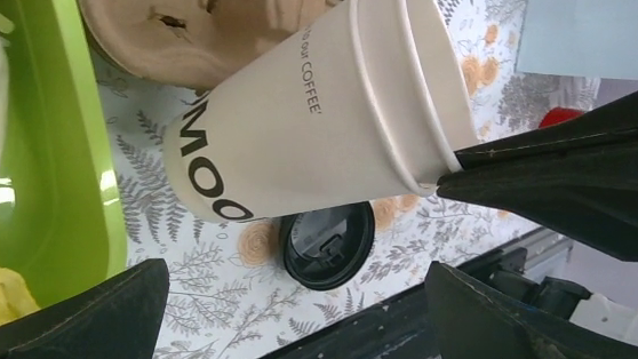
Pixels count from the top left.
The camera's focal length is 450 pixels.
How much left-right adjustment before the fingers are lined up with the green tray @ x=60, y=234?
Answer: left by 13.0cm
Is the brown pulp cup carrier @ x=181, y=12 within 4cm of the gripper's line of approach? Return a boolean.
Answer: false
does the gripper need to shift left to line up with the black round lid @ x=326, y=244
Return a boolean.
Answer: false
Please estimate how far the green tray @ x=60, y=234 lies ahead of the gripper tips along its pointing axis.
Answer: ~6.5cm
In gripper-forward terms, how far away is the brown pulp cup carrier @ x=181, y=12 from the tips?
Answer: ~15.7cm
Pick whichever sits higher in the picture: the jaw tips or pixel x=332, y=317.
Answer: the jaw tips
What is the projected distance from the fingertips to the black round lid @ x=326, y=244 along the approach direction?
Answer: ~14.7cm
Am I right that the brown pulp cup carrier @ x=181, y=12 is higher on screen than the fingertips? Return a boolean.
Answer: true
